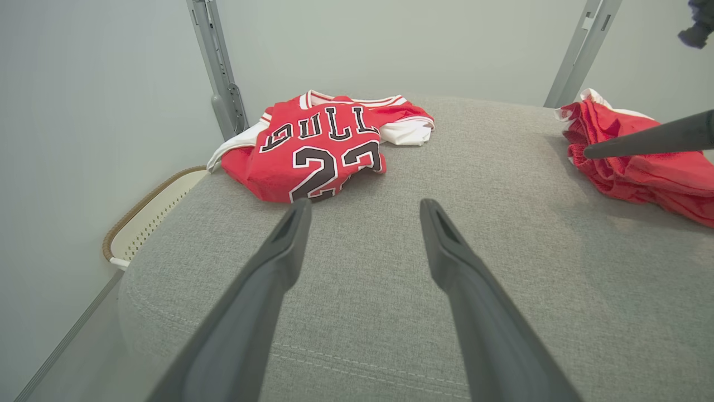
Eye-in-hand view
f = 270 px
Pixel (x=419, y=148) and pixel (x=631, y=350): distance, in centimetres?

Approx. 26.5 centimetres

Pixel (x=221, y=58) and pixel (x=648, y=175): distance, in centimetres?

Approx. 97.7 centimetres

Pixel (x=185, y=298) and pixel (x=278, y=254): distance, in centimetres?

Approx. 20.5 centimetres

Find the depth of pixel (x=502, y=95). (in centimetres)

Approx. 76.7 centimetres

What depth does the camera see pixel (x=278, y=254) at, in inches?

Approx. 3.0 inches

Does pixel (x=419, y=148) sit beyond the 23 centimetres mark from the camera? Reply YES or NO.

YES

